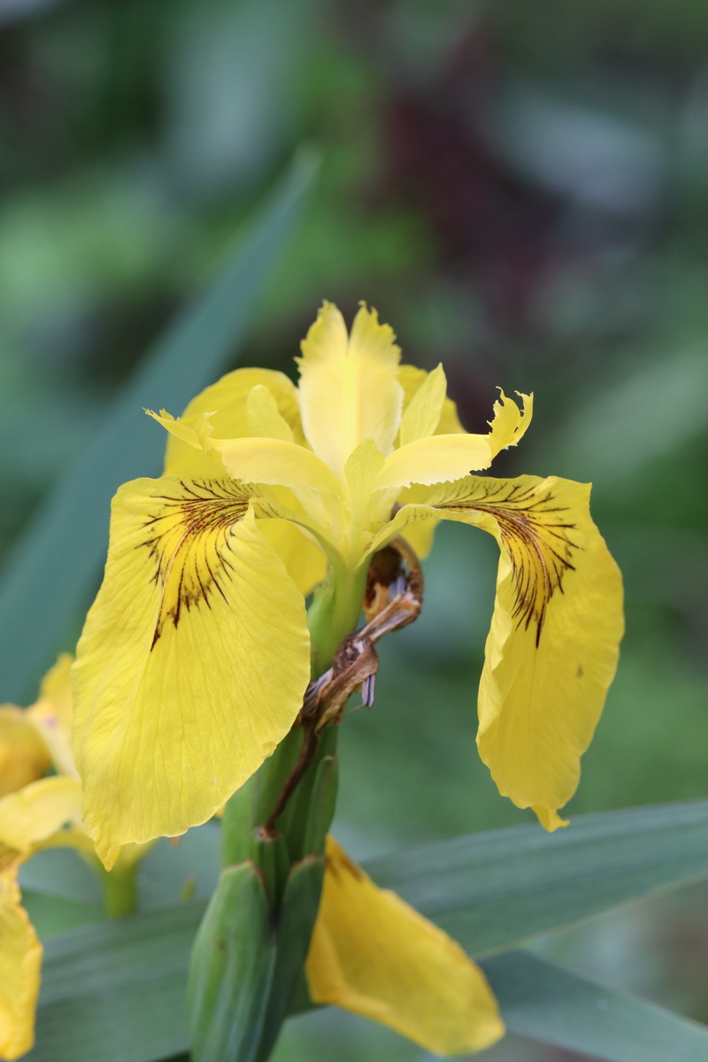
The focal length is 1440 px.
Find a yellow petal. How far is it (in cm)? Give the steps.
Location: (182, 660)
Edge pixels: (148, 839), (214, 482)
Size in the image = sqrt((214 - 148)**2 + (839 - 482)**2) = 363 px
Real size ~ 5.4 cm
Depth = focal length * real size / size in the image = 1440 * 5.4 / 363 = 21.4 cm
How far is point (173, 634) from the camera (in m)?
0.21
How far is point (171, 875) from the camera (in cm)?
29.8
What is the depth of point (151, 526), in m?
0.22
